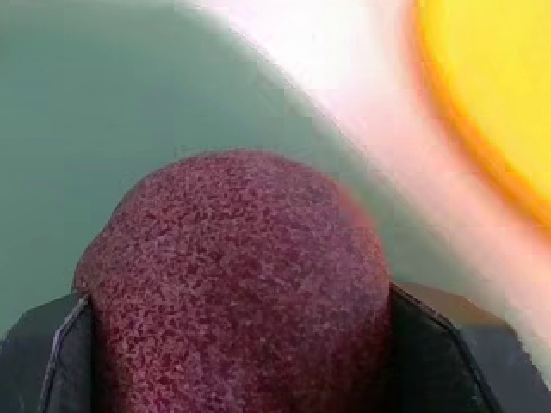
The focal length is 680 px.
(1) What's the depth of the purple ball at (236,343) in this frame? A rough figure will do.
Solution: 8 cm
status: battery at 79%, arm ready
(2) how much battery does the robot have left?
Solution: the battery is at 79%.
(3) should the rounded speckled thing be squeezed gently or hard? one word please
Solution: gently
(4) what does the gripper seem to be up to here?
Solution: it seems to be picking up or holding a rounded, dark purplish-red object.
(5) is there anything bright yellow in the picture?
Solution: yes, in the top right
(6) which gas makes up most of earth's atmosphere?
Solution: nitrogen
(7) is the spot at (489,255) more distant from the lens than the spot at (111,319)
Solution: yes
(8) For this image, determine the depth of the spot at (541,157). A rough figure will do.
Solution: 20 cm
